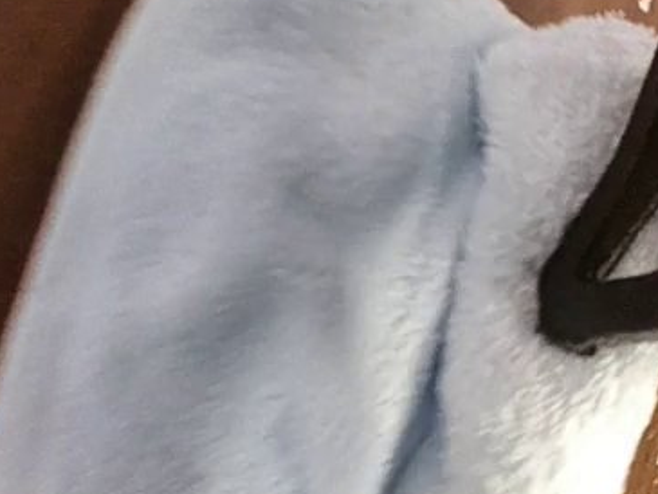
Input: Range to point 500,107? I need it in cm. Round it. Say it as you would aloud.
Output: thirteen centimetres
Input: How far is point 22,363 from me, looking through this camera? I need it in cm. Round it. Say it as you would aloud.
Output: eleven centimetres
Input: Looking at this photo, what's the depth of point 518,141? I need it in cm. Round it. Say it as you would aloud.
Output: twelve centimetres
